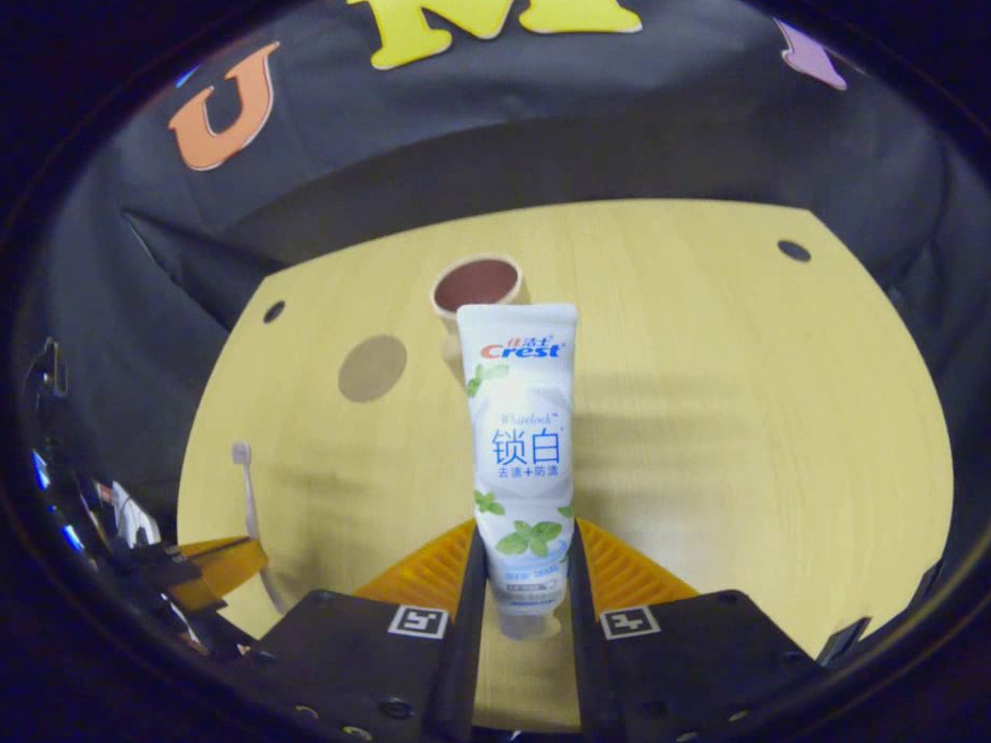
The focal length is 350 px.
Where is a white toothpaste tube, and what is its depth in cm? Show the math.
Position in the image: (516, 336)
Opposite edges: (474, 471), (571, 471)
Apparent size = 571 - 474 = 97 px
Physical size ≈ 3.3 cm
Distance = focal length * physical size / apparent size = 350 * 3.3 / 97 = 11.9 cm
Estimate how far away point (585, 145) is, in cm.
35.5
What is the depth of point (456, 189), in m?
0.436
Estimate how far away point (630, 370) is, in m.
0.261
